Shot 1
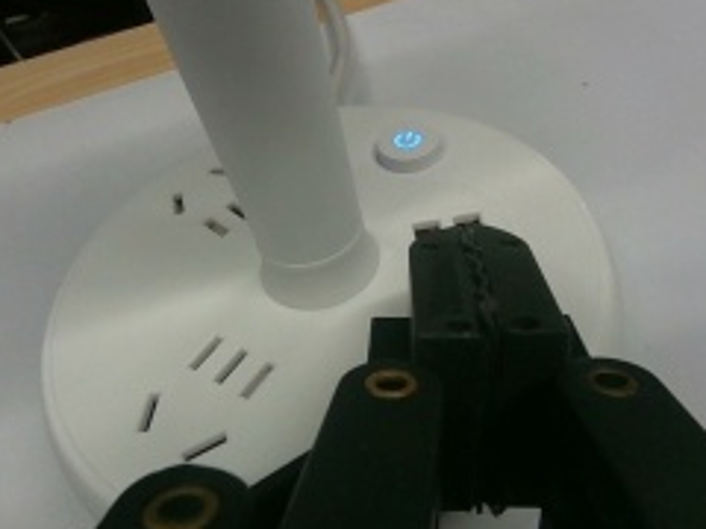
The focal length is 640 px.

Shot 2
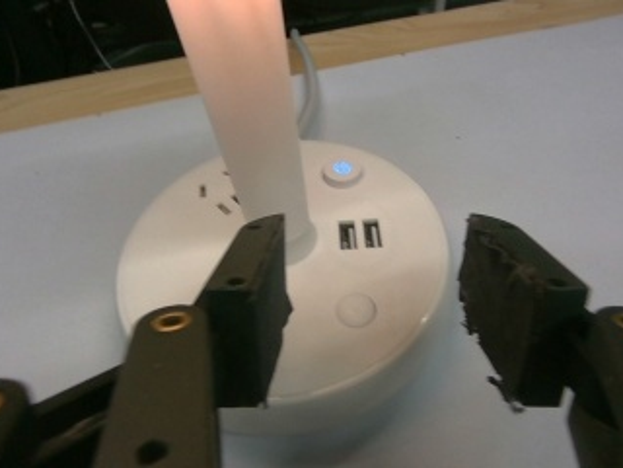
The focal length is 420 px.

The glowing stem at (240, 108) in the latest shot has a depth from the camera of 100 mm.
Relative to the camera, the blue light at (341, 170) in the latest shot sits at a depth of 167 mm.
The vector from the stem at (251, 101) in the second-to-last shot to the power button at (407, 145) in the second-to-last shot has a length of 63 mm.
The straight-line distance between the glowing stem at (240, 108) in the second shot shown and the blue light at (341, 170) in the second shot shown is 73 mm.
